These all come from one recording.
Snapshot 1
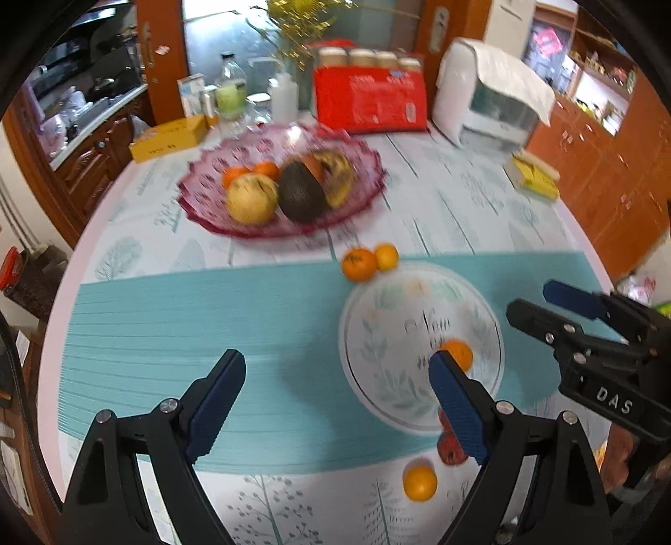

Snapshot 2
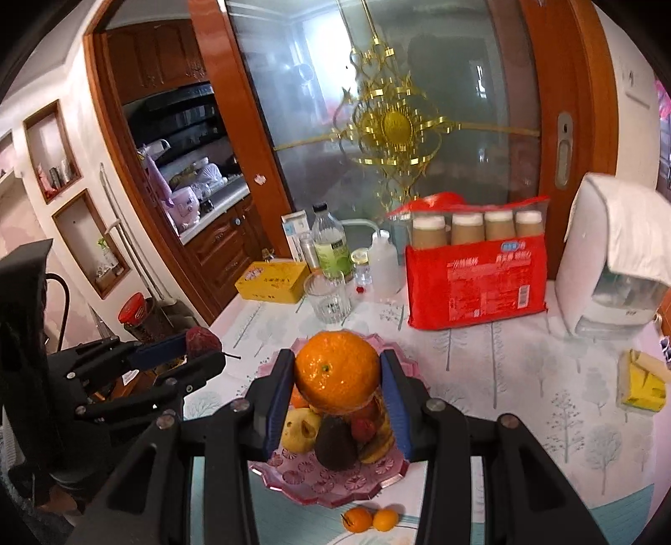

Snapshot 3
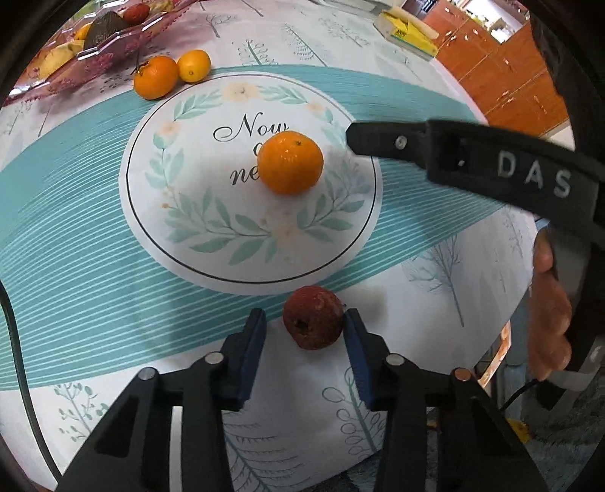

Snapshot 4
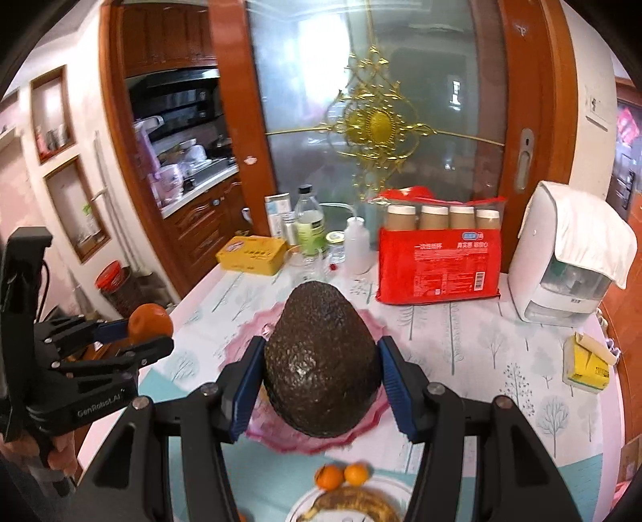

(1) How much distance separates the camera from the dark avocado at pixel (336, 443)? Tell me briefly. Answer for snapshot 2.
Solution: 27 centimetres.
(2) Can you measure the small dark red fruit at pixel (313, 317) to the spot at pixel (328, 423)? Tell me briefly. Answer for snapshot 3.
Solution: Around 8 centimetres.
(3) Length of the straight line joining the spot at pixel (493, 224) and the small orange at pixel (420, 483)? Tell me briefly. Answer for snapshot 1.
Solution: My estimate is 41 centimetres.
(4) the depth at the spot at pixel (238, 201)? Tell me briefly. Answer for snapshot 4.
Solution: 172 centimetres, roughly.
